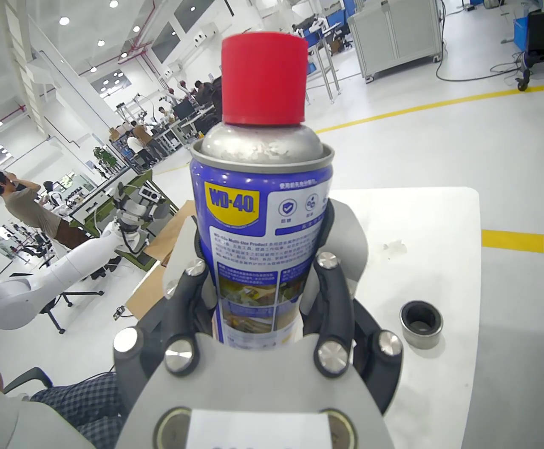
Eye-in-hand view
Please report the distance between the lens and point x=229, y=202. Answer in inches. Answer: 2.9
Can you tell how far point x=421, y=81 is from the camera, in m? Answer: 2.294
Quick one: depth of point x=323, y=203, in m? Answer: 0.084
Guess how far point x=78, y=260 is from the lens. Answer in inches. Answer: 21.5
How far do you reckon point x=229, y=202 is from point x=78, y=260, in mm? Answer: 702
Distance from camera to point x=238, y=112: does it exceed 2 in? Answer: Yes
